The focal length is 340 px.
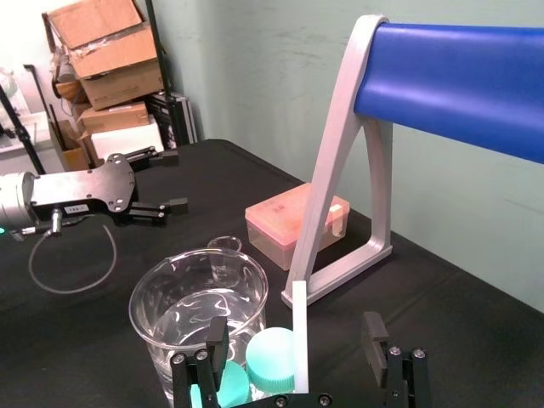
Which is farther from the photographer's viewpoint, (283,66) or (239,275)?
(283,66)

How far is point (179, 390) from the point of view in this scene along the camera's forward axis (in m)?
0.139

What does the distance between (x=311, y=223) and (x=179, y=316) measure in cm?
14.1

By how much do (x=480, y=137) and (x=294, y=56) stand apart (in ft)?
2.625

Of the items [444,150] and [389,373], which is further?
[444,150]

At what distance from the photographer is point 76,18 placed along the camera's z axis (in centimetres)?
144.6

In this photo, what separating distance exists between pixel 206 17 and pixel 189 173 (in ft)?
2.821

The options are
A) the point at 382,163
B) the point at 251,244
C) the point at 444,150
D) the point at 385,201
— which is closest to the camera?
the point at 382,163

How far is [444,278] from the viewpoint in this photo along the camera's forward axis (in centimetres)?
39.4

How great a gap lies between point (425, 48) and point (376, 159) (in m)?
0.132

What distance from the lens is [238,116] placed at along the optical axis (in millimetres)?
1303

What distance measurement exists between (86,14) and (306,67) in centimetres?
117.4

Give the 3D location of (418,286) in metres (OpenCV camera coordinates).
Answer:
(0.166, 0.089, 0.386)

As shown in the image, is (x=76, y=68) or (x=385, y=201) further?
(x=76, y=68)

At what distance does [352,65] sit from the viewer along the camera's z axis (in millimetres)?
265

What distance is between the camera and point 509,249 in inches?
24.35

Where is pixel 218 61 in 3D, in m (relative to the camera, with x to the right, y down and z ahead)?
(-0.216, -0.566, 1.276)

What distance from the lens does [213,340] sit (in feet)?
0.512

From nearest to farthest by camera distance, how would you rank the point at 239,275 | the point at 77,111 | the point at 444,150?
1. the point at 239,275
2. the point at 444,150
3. the point at 77,111

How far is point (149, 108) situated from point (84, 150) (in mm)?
646

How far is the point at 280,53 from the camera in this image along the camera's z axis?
37.72 inches

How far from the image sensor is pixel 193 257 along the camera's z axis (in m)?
0.270

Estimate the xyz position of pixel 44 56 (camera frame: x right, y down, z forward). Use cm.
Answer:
(-144.8, -96.1, 208.1)
